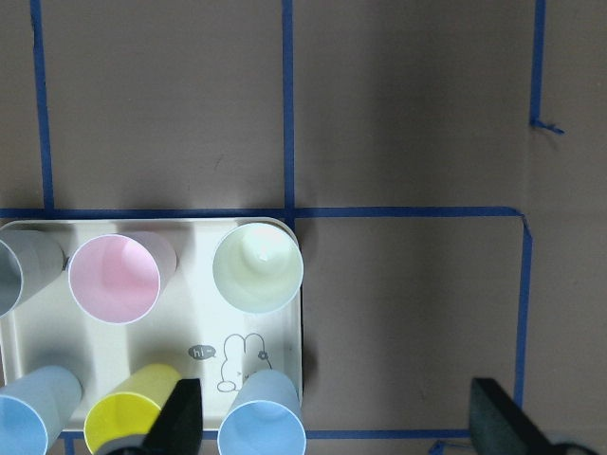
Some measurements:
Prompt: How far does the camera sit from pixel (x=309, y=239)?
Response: 443 mm.

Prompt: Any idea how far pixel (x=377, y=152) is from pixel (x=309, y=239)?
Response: 109 mm.

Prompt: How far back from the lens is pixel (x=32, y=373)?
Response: 437 mm.

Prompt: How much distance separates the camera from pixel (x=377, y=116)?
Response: 425 mm.

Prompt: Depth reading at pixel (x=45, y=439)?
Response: 412 mm.

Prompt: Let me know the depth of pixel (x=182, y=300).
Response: 449 mm.

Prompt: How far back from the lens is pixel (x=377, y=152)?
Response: 430 mm.

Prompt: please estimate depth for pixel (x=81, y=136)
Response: 427 mm.

